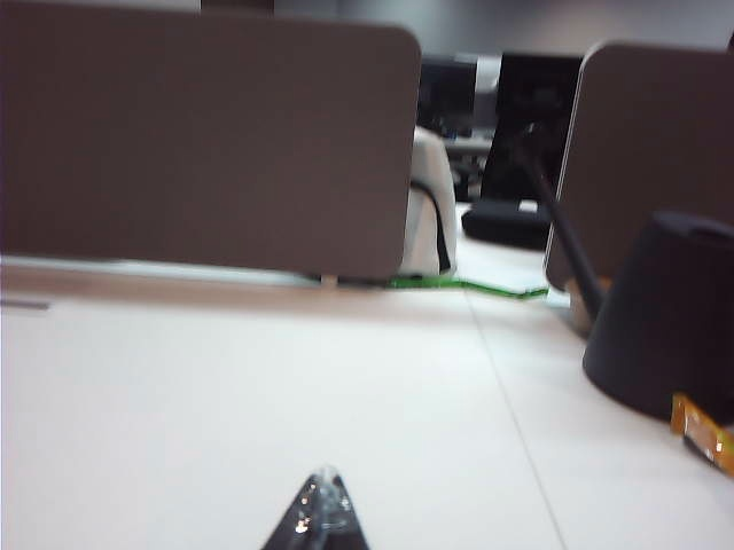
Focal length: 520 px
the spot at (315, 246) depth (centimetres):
72
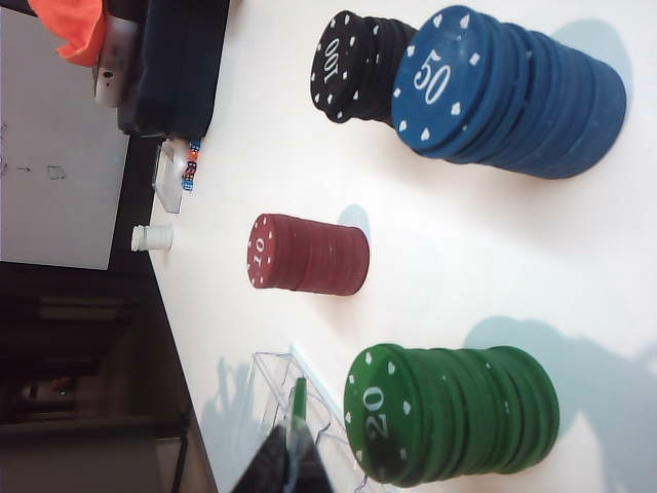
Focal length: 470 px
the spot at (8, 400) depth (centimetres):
349
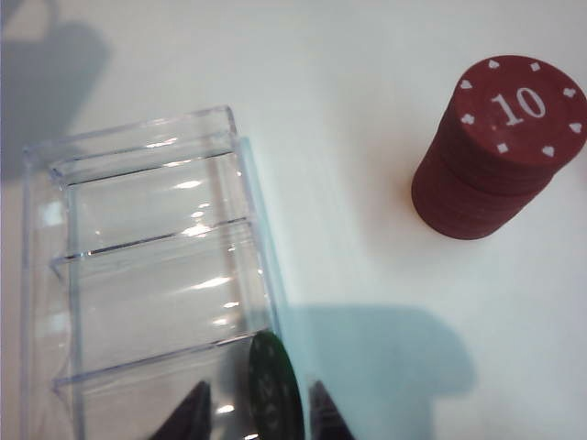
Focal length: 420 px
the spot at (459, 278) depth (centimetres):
15
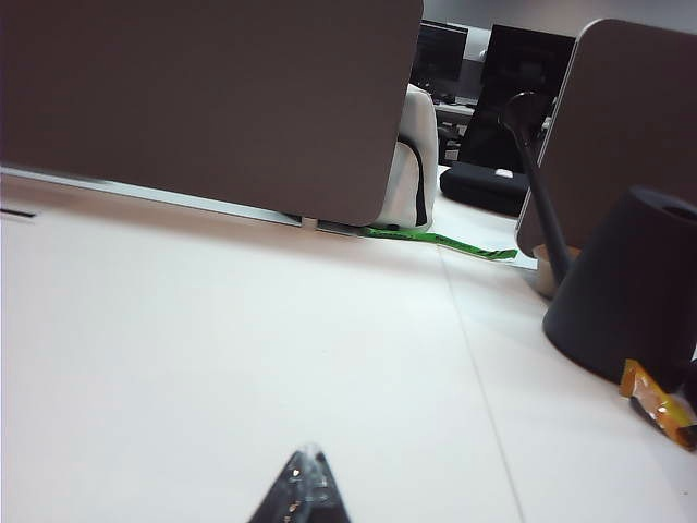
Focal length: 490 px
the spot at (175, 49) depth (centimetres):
64
